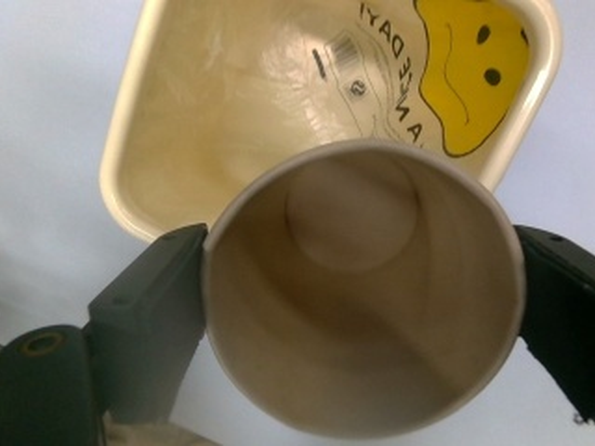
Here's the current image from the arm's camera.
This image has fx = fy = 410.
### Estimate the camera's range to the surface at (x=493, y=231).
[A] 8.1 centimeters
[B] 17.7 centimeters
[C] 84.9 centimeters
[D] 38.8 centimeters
A

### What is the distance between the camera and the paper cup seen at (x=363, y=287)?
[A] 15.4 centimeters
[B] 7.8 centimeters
A

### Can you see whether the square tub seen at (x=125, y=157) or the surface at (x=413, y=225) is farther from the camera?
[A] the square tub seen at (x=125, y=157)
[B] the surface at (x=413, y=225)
A

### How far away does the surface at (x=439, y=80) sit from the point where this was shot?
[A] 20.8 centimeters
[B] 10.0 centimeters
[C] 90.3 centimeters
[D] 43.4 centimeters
A

